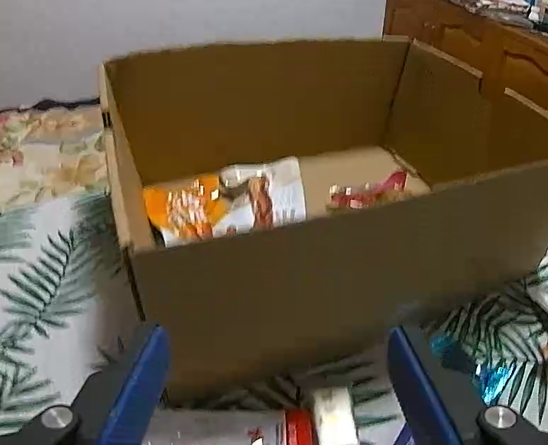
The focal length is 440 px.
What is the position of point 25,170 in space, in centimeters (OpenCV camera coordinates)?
(-57.1, -11.9, 88.0)

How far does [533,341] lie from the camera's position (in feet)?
0.87

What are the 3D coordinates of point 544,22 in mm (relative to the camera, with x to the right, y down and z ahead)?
(1129, -836, 1419)

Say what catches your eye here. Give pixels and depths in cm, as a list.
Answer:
- orange-and-white packet [227, 200]: 35.5 cm
- small white packet [335, 421]: 20.8 cm
- open cardboard box [340, 286]: 20.3 cm

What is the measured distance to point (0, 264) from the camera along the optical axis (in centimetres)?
29.9

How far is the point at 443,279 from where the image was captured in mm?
245

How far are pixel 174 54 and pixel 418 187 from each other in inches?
10.11

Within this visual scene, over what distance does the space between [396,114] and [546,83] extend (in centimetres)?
127.5

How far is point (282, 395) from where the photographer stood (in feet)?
0.77

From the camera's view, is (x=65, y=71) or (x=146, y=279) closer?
(x=146, y=279)

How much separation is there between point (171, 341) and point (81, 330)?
114mm

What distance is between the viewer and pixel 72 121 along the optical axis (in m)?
1.08

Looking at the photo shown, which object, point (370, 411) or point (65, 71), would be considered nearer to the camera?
point (370, 411)

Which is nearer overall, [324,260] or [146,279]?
[146,279]

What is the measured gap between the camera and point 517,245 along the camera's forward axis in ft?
0.87

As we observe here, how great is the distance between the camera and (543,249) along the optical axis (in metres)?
0.30

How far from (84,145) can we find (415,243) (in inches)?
38.37

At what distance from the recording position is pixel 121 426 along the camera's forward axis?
80 mm
